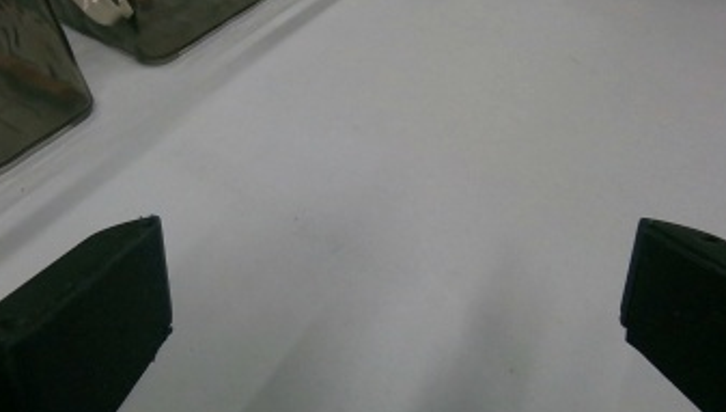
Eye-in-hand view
Input: Tell me how far into the scene the spot at x=604, y=242 sits, measured from the camera.
Output: The depth is 6 in.
Input: Find out if the spot at x=229, y=259 is farther than 4 in from the camera
Answer yes or no.
Output: yes
Input: does the spot at x=65, y=311 exceed 1 in in distance from the camera
Answer yes or no.
Output: yes
Input: How far is the spot at x=65, y=311 from the spot at x=46, y=106?
Output: I get 5 in.
Input: What's the distance to the spot at x=106, y=160 from the camera position?
Output: I'd estimate 7 in.
Input: From the camera, how far is the spot at x=173, y=214?
Output: The spot at x=173, y=214 sits about 6 in away.
Input: Based on this photo, what's the distance between the spot at x=173, y=214 and the spot at x=229, y=259?
Output: Roughly 1 in.
Input: Give me the depth of the spot at x=179, y=106.
Output: Roughly 7 in from the viewpoint.
